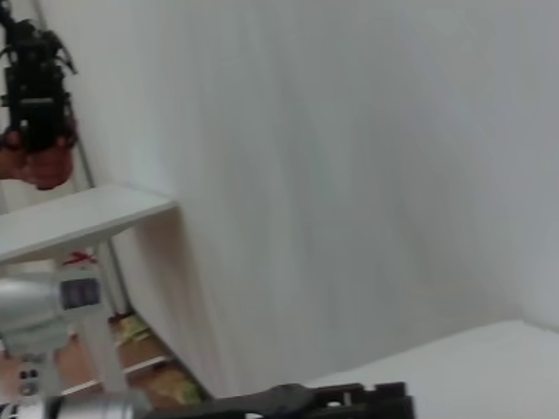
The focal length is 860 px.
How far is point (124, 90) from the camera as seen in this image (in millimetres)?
2241

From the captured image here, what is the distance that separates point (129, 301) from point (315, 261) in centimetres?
221.8

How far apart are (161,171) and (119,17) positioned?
0.38 meters

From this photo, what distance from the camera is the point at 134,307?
132.37 inches

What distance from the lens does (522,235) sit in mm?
812

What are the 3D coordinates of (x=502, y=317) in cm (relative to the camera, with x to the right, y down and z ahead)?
(22.3, 10.8, 87.5)

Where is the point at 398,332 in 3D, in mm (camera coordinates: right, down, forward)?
(151, 157, 1101)

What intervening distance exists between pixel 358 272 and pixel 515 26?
0.49 m

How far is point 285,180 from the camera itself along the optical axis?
1336 mm

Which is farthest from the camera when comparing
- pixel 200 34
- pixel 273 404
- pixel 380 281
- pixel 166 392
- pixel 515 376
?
pixel 166 392

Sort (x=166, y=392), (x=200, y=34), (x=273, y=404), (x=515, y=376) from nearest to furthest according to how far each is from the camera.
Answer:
1. (x=273, y=404)
2. (x=515, y=376)
3. (x=200, y=34)
4. (x=166, y=392)

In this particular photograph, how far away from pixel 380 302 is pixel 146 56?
3.397 ft

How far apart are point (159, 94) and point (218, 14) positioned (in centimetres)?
53.9

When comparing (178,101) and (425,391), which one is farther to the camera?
(178,101)

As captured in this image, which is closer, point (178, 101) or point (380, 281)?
point (380, 281)

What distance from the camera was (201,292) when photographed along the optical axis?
2121 millimetres

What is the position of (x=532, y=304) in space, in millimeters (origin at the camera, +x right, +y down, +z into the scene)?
(237, 90, 824)

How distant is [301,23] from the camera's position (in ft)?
3.73

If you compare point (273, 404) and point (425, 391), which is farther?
point (425, 391)

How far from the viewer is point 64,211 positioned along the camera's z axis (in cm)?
237.4

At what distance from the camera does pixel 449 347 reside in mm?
826

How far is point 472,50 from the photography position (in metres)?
0.81

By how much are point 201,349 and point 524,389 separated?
1663 millimetres
